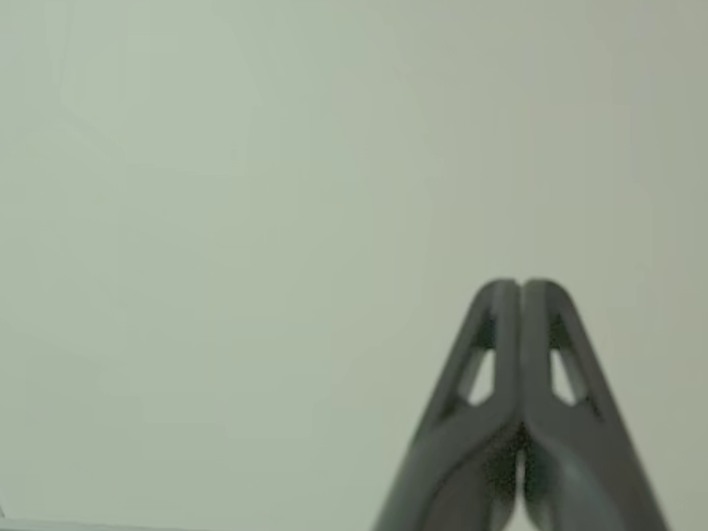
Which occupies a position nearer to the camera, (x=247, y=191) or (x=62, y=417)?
(x=247, y=191)

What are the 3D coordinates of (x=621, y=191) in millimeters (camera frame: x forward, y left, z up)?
(718, -253, 71)

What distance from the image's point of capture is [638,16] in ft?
2.09

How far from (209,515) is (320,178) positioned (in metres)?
0.52

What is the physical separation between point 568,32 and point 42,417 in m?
0.77

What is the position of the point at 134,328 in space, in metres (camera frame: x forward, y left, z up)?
(0.930, 0.235, -0.069)

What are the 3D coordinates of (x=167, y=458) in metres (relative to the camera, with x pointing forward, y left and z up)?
(1.024, 0.222, -0.237)

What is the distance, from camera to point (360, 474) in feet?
3.20

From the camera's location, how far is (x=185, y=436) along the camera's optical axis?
1.00 m

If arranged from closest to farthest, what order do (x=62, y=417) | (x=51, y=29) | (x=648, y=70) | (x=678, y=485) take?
(x=648, y=70) < (x=51, y=29) < (x=678, y=485) < (x=62, y=417)

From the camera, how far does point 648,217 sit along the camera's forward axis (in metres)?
0.72

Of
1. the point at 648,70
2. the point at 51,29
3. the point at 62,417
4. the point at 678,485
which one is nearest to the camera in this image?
the point at 648,70

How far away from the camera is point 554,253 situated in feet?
2.52

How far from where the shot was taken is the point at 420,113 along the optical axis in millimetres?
729

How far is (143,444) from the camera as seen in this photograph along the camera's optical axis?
3.345 ft

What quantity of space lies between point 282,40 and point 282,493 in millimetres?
569

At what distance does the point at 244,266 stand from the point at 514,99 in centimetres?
33.6

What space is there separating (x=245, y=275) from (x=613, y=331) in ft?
1.28

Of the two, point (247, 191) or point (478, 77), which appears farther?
point (247, 191)

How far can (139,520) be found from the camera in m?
1.09

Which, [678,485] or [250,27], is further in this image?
[678,485]

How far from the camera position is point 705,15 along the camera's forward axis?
2.043ft

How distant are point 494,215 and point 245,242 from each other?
10.12 inches
